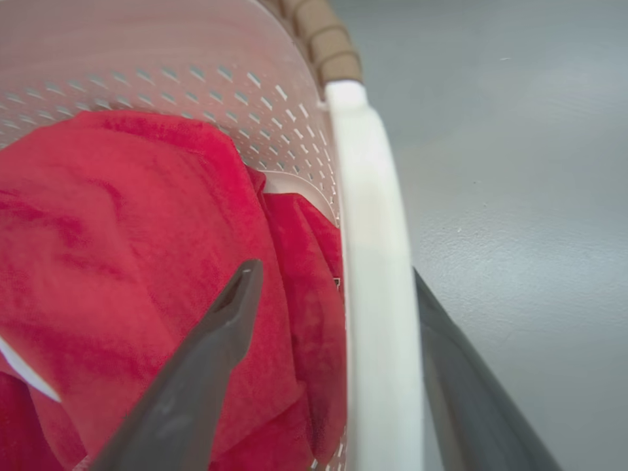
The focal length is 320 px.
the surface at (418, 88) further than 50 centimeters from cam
No.
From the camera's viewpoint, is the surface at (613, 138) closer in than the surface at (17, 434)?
No.
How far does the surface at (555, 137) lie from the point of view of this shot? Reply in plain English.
The surface at (555, 137) appears at a camera distance of 19.0 centimeters.
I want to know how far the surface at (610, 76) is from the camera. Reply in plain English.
From the lens, the surface at (610, 76) is about 18.6 centimeters away.
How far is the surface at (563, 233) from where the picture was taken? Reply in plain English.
The depth of the surface at (563, 233) is 17.9 centimeters.
